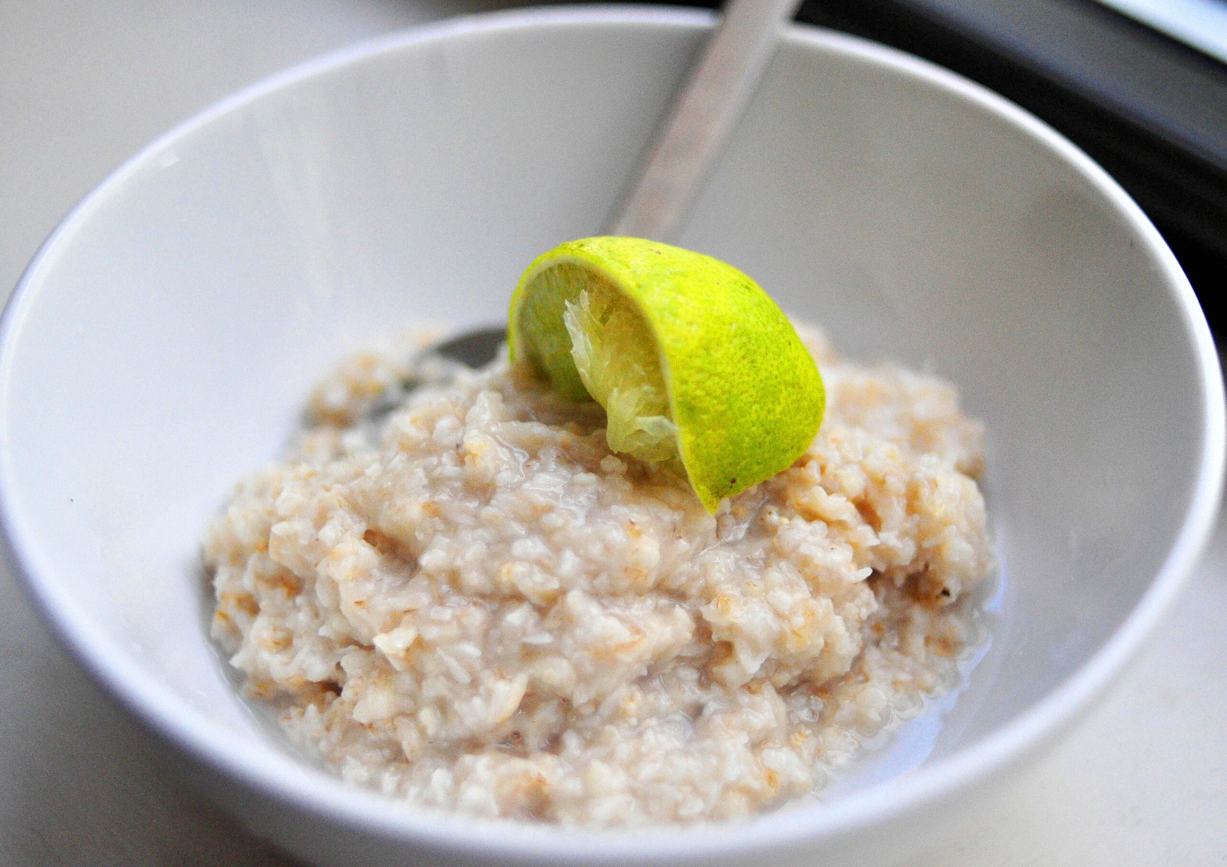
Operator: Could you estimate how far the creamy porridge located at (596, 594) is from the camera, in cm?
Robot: Somewhere near 21.5 cm.
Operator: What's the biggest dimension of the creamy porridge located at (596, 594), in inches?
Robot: Maybe 4.2 in.
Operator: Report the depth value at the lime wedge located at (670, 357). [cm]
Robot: It's 21.1 cm away.
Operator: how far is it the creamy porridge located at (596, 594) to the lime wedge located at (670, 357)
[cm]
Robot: I'd say 3.3 cm.
